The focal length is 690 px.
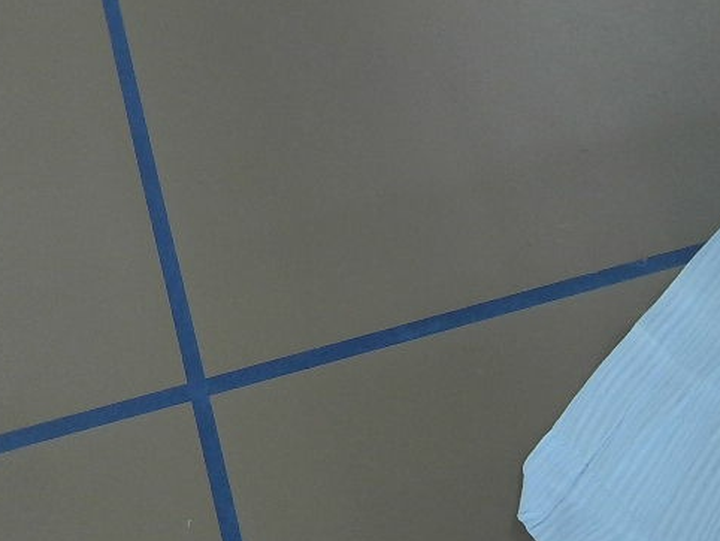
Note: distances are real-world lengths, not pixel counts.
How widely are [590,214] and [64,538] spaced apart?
1.132ft

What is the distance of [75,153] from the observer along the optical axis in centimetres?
42.1

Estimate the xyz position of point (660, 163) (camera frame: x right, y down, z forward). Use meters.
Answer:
(0.184, -0.065, 0.428)

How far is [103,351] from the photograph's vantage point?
1.266 feet

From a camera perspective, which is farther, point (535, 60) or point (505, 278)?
point (535, 60)

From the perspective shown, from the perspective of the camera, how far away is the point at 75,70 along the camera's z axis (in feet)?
1.44

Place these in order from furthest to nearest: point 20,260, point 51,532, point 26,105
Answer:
point 26,105
point 20,260
point 51,532

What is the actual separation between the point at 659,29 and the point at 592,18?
44 mm

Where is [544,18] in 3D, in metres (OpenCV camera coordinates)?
(0.119, -0.162, 0.457)

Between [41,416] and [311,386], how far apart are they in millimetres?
148

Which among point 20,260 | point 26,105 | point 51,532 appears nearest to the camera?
point 51,532

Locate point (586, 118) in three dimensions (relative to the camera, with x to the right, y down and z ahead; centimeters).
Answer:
(14.0, -9.4, 43.6)

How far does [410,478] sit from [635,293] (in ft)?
0.56

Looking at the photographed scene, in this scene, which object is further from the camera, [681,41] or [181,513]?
[681,41]

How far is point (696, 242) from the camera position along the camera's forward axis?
414mm

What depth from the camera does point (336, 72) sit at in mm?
442

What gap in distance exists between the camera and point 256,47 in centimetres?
44.6

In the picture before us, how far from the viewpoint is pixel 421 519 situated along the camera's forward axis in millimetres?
363

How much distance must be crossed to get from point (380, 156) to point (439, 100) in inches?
2.10

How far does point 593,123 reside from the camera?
1.428 ft

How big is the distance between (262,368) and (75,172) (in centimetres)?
16.4

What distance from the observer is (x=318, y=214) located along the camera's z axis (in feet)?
1.36
